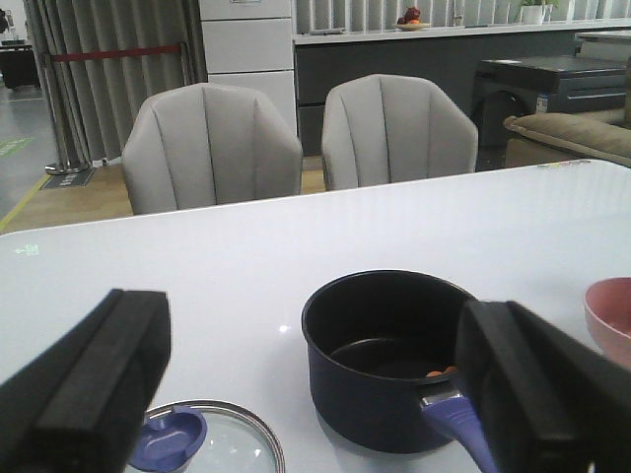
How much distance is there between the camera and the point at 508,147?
5.975 feet

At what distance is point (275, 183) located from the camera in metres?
1.305

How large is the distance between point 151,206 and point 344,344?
0.829 m

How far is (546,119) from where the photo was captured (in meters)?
1.708

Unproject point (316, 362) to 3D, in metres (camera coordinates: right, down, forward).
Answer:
(0.001, 0.121, 0.404)

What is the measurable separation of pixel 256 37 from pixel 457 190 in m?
2.058

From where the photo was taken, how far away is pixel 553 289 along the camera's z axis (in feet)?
2.063

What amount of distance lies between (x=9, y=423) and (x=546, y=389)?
8.6 centimetres

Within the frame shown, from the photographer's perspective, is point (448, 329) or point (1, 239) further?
point (1, 239)

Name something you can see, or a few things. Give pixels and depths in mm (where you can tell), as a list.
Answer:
- lid (212, 446): 422 mm
- ham (437, 373)

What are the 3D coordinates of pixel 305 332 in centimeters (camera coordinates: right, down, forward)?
(-0.9, 9.7, 40.7)

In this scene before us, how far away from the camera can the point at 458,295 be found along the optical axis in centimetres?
46.0

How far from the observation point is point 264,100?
1.327 meters

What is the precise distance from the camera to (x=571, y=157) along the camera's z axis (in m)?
1.588

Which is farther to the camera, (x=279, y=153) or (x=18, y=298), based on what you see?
(x=279, y=153)

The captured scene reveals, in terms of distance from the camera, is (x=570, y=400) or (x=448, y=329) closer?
(x=570, y=400)

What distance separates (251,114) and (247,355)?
0.890 m

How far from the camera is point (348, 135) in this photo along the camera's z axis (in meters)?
1.342
